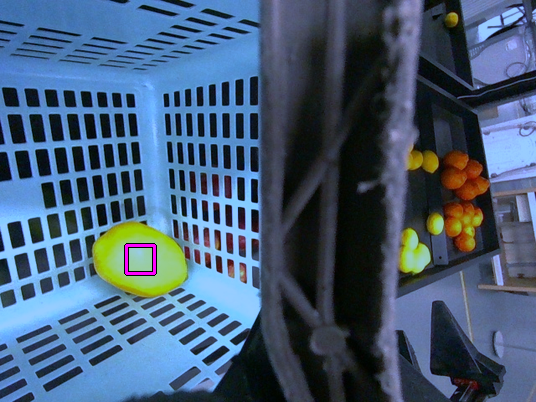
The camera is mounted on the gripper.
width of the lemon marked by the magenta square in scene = 6.0 cm
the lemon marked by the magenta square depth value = 29.0 cm
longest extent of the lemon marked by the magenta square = 8.4 cm
